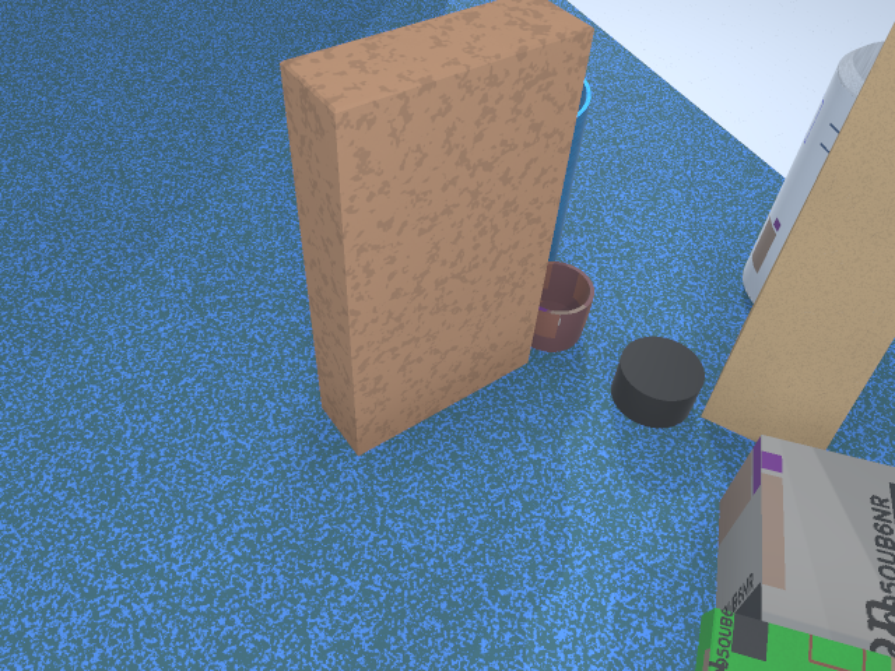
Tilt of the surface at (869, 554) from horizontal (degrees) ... 0
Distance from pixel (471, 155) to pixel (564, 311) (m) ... 0.149
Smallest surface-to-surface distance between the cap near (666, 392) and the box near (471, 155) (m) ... 0.039
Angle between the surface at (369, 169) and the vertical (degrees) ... 0
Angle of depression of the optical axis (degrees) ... 48
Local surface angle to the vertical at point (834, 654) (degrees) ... 76
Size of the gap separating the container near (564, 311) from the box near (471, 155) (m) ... 0.006
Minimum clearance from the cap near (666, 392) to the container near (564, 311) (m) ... 0.023
